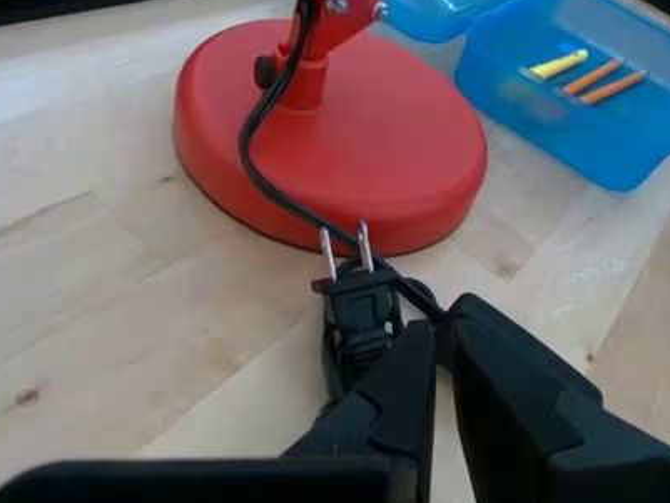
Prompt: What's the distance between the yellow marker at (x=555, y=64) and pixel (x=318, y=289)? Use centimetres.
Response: 29.3 centimeters

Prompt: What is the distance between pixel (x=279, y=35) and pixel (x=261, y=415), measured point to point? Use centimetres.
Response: 18.3 centimeters

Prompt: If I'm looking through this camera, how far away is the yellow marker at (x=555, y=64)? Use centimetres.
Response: 37.4 centimeters

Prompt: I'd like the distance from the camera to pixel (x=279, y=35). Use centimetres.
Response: 26.7 centimeters

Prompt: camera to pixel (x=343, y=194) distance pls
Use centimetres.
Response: 21.0 centimeters

